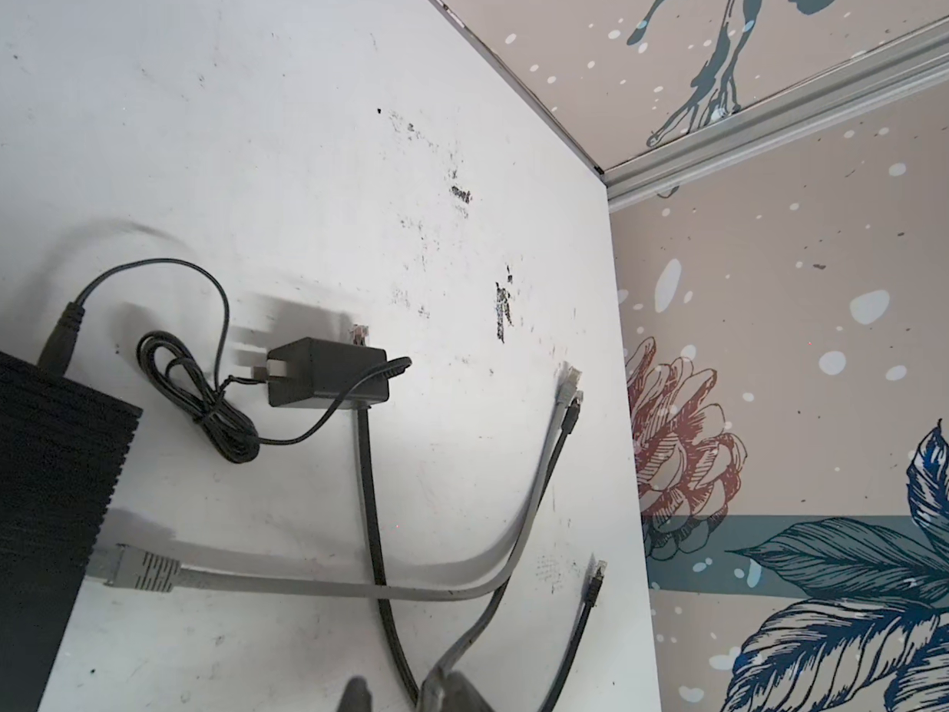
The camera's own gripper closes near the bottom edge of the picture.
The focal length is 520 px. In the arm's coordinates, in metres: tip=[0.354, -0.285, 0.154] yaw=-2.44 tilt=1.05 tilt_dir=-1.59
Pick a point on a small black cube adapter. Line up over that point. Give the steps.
Small black cube adapter: at (311, 365)
Spot straight below the gripper: (97, 626)
Offset right in the picture: about 0.061 m
Offset up in the picture: about 0.097 m
Picture right, in the arm's axes = (cos(yaw), sin(yaw)) = (cos(-2.44), sin(-2.44)) = (-0.764, -0.645)
Picture up, in the arm's axes = (-sin(yaw), cos(yaw)) = (0.645, -0.764)
Move = offset right * picture right + offset up * picture up = 0.061 * (-0.764, -0.645) + 0.097 * (0.645, -0.764) = (0.016, -0.113) m
Target = tip + move = (0.354, -0.285) + (0.016, -0.113) = (0.370, -0.398) m
Length of the move = sqrt(0.016^2 + (-0.113)^2) = 0.114 m
Lined up before the move (within 0.02 m)? 0.114 >= 0.02, so no
